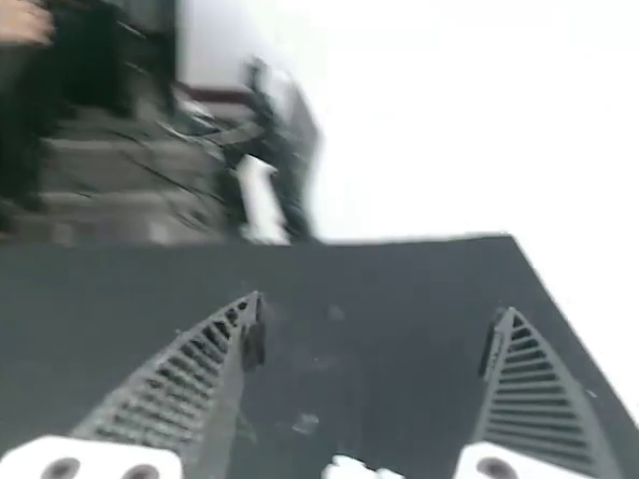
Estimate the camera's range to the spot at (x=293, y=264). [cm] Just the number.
44.6
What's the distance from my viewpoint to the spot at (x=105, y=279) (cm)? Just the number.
39.9
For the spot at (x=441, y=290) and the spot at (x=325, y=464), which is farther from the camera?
spot at (x=441, y=290)
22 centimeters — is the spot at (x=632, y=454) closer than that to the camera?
No.
